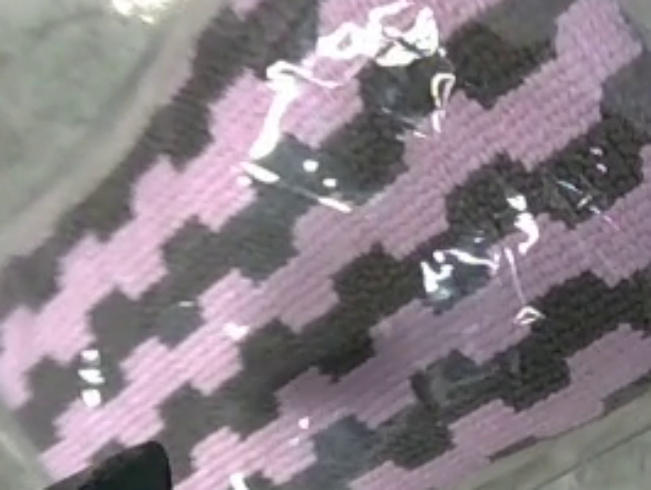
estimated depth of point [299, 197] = 146 millimetres
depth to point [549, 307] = 136 millimetres
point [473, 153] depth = 132 millimetres
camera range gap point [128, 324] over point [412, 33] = 43 millimetres
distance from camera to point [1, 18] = 232 millimetres
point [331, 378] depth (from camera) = 157 millimetres
